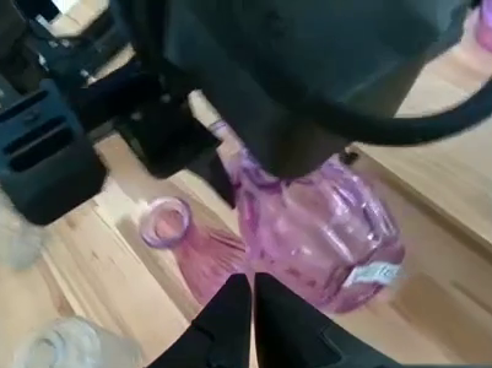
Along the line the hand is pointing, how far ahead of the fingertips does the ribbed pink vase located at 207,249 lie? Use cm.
About 16.9 cm along the axis.
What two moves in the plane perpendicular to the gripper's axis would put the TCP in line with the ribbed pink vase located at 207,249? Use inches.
Shift 0.6 in left and 2.6 in down.
